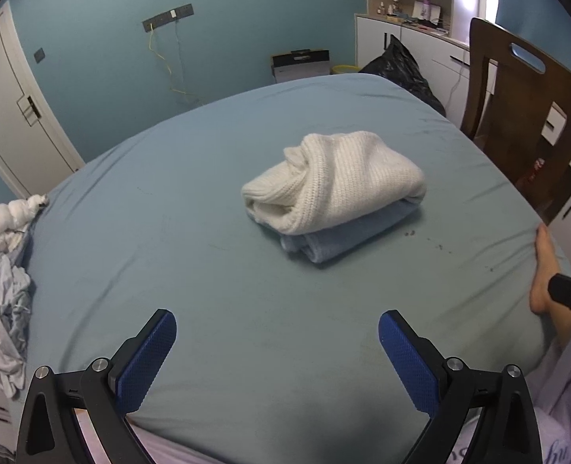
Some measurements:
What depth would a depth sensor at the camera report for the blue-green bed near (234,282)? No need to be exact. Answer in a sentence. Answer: The blue-green bed near (234,282) has a depth from the camera of 463 mm.
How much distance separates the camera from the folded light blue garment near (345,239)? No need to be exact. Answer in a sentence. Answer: From where the picture was taken, the folded light blue garment near (345,239) is about 432 mm away.
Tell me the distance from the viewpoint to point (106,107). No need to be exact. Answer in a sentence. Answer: Point (106,107) is at a depth of 1249 mm.
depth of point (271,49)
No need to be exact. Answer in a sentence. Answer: The distance between the camera and point (271,49) comes out to 1404 mm.
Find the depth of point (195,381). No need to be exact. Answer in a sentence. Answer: The distance between the lens and point (195,381) is 365 mm.
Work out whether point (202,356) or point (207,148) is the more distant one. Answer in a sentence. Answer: Between point (202,356) and point (207,148), the one lying at greater depth is point (207,148).
